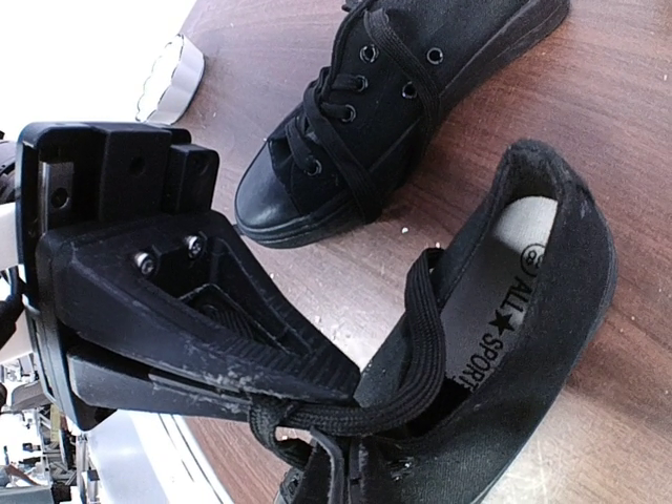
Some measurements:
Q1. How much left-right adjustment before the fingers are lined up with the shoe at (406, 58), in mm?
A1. 25 mm to the right

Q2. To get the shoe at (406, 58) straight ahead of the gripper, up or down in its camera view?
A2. up

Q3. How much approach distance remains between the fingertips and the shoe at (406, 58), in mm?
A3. 90 mm

